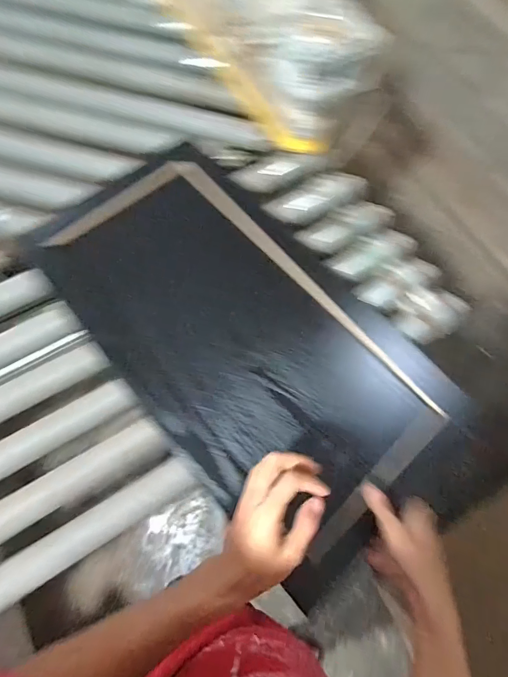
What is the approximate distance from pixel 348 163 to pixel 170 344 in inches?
74.60

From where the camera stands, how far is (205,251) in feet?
2.227

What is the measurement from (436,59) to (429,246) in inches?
34.38

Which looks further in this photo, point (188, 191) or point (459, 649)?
point (188, 191)

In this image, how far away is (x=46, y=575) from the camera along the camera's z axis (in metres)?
0.565

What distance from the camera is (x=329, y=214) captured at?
749 mm

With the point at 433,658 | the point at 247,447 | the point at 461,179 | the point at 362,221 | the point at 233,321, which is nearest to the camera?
the point at 433,658

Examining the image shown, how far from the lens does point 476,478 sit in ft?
4.856

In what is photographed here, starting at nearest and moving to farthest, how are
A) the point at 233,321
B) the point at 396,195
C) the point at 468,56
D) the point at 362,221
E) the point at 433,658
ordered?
the point at 433,658 < the point at 233,321 < the point at 362,221 < the point at 468,56 < the point at 396,195

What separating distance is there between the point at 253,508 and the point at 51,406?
42.2cm

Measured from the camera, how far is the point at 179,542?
4.554ft

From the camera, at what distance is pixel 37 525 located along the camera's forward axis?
58.6cm

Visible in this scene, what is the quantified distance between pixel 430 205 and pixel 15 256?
191.1cm

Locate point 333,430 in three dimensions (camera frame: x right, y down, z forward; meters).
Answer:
(0.127, 0.143, 0.589)

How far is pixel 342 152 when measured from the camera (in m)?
2.059

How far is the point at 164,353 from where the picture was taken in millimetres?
644

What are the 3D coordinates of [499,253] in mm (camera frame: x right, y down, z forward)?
(1200, -422, 1749)

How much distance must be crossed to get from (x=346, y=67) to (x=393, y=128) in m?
1.469

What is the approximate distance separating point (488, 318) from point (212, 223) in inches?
67.85

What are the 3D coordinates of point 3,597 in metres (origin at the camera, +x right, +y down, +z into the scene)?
(-0.346, 0.356, 0.551)

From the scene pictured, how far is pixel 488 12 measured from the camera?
130.4cm

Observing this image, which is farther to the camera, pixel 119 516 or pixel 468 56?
pixel 468 56

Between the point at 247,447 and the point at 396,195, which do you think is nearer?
the point at 247,447
